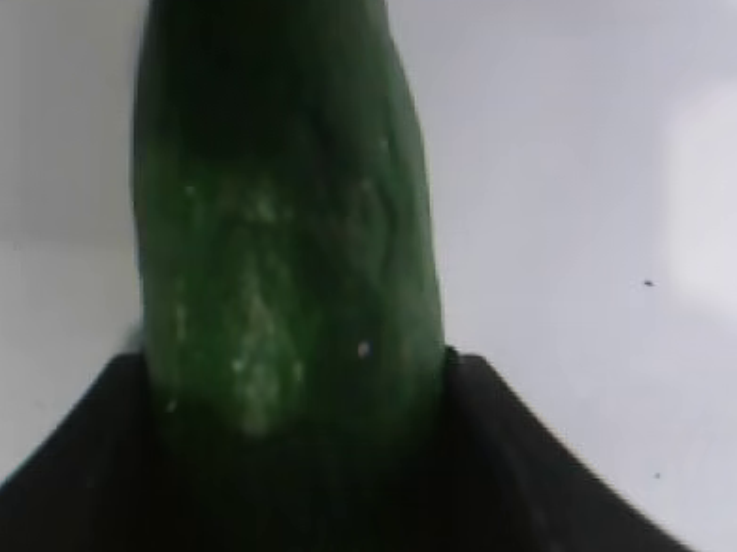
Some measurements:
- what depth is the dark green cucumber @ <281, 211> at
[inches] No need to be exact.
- I'd say 3 inches.
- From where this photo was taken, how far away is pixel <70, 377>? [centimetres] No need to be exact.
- Maybe 12 centimetres.
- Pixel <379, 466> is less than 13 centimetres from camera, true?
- yep
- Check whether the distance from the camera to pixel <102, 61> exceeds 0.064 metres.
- yep
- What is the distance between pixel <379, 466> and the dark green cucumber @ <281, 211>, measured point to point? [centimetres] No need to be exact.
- It comes to 3 centimetres.
